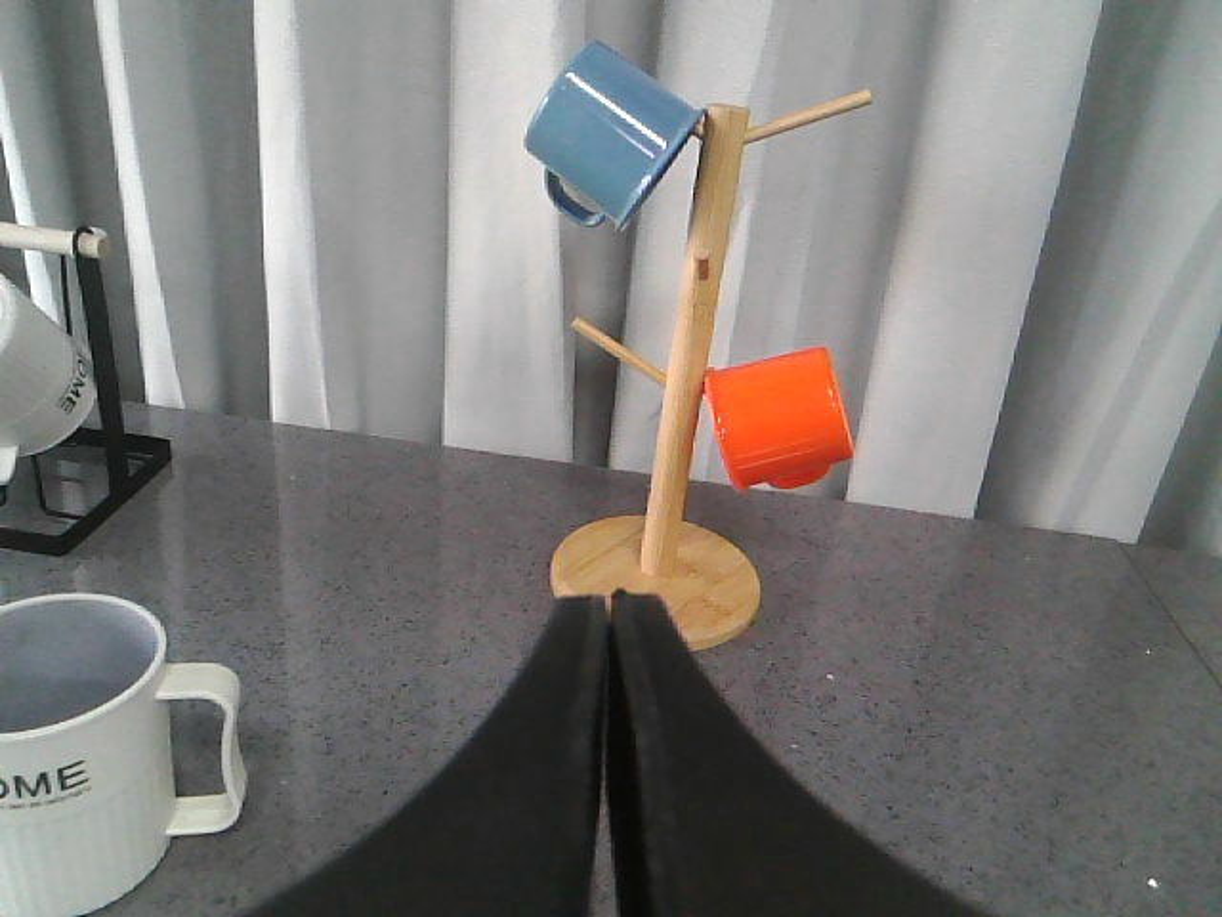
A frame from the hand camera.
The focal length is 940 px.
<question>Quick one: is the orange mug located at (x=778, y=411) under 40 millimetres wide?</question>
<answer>no</answer>
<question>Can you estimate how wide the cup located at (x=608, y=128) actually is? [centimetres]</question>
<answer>6.9 centimetres</answer>
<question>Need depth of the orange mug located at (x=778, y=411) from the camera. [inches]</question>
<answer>19.7 inches</answer>
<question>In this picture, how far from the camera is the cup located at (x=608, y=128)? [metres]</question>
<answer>0.449 metres</answer>
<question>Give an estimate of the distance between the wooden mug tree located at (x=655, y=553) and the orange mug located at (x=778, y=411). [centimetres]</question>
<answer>12.7 centimetres</answer>
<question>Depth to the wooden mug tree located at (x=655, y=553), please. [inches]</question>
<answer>22.6 inches</answer>
